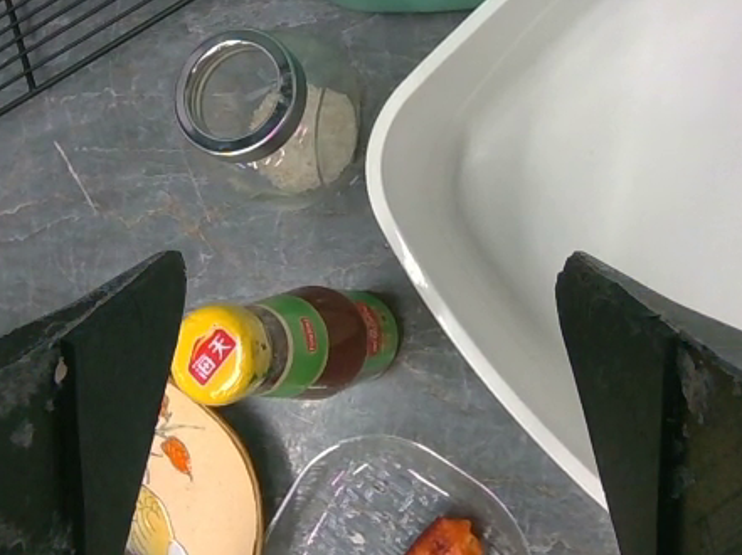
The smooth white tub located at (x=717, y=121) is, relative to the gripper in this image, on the right.
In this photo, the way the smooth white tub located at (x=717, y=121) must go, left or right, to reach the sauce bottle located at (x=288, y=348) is left.
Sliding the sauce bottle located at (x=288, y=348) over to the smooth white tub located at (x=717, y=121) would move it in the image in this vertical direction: up.
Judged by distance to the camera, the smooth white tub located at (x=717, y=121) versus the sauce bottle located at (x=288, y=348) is farther.
